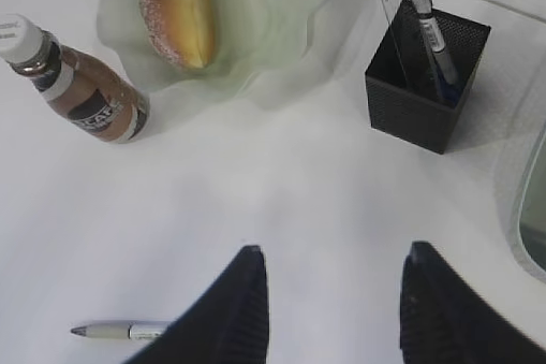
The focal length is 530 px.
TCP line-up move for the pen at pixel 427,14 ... 7.8 cm right / 0.1 cm up
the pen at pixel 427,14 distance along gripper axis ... 29.9 cm
